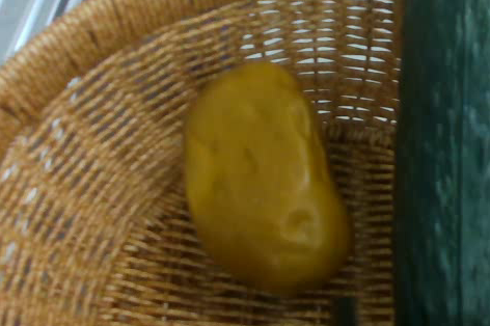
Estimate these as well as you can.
Query: From this photo, how wide is the potato? Report lengths in centimeters. A rough figure will do. Say it as you would aloud.
Result: six centimetres
Query: How far does the potato at [264, 179] sit from the basket at [81, 193]? Report lengths in centimeters. A rough figure will do. Say it as you would aloud.
Result: nine centimetres
Query: Give the true size of the potato along its longest axis. Report lengths in centimeters. A rough figure will do. Say it as you would aloud.
Result: nine centimetres
Query: Depth of the potato from the viewer? Report lengths in centimeters. A rough figure will do. Say it as you would aloud.
Result: twenty-three centimetres
